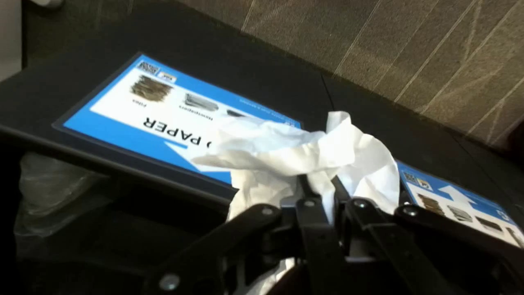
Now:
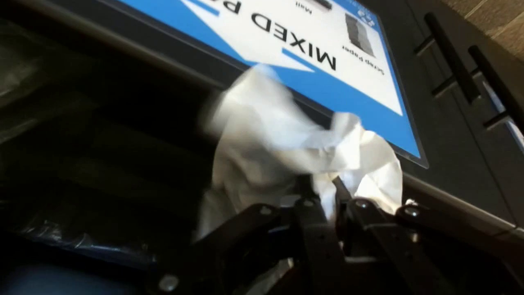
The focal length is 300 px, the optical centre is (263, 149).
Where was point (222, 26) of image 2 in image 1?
[189, 154]
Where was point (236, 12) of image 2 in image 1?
[197, 144]
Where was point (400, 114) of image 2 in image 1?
hidden
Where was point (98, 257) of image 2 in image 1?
out of view
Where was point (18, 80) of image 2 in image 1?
[70, 191]
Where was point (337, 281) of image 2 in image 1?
on the gripper
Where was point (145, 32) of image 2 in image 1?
[149, 165]
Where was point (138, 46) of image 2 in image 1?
[145, 173]
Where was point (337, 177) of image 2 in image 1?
moved
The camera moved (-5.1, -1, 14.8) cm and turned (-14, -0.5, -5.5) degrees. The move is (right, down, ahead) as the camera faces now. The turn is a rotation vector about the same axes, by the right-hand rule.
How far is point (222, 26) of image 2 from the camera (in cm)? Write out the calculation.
In image 1: (189, 154)
Lens distortion: small
With the camera's turn undone = (189, 154) rotated by (14, 0.5, 5.5) degrees = (193, 72)
Shift in y = 72 - 26 = 46 px
Pixels from centre = 72 - 149 = -77 px
Depth = (focal length * move down - pixels from centre * move ahead) / shift = (300 * (-1) - (-77) * 14.8) / 46 = (-300 - (-1139.6)) / 46 = 839.6 / 46 = 18.3 cm
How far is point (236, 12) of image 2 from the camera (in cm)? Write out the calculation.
In image 1: (197, 144)
Lens distortion: small
With the camera's turn undone = (197, 144) rotated by (14, 0.5, 5.5) degrees = (202, 63)
Shift in y = 63 - 12 = 51 px
Pixels from centre = 63 - 149 = -86 px
Depth = (focal length * move down - pixels from centre * move ahead) / shift = (300 * (-1) - (-86) * 14.8) / 51 = (-300 - (-1272.8)) / 51 = 972.8 / 51 = 19.1 cm
